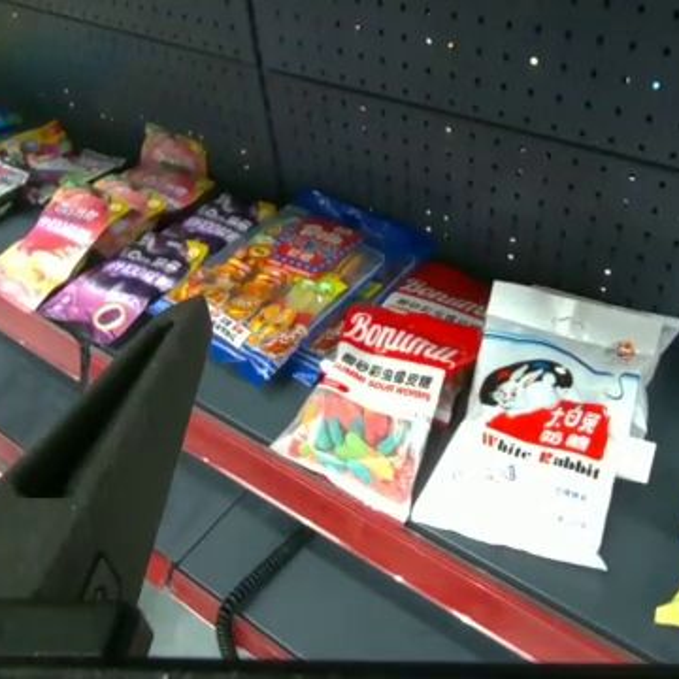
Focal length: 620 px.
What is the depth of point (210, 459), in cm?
54.4
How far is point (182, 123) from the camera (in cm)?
77.6
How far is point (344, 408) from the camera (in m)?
0.507
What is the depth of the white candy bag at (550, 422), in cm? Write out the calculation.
Physical size ~ 13.9 cm
Edge pixels: (470, 402), (650, 448)
Apparent size = sqrt((650 - 470)**2 + (448 - 402)**2) = 186 px
Depth = focal length * physical size / apparent size = 620 * 13.9 / 186 = 46.3 cm
